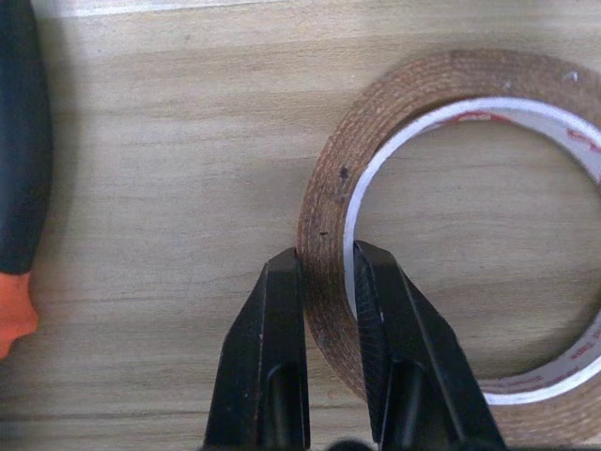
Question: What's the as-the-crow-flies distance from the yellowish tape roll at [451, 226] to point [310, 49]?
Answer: Roughly 0.067 metres.

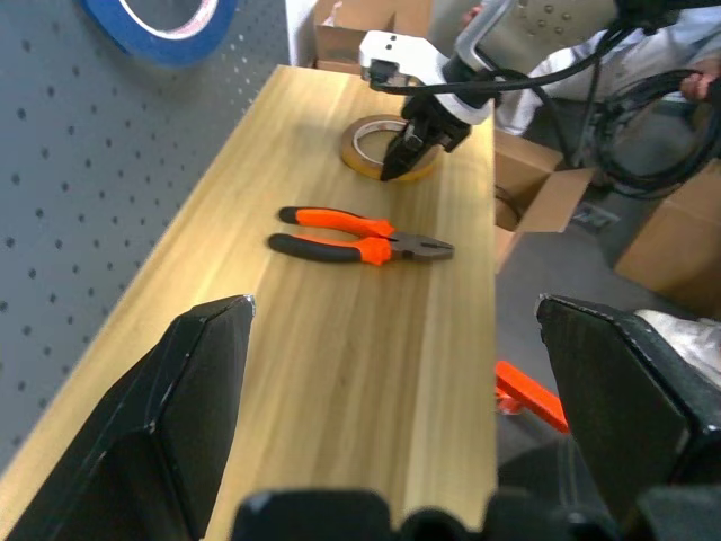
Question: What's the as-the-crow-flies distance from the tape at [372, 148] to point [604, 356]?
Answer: Roughly 0.420 metres.

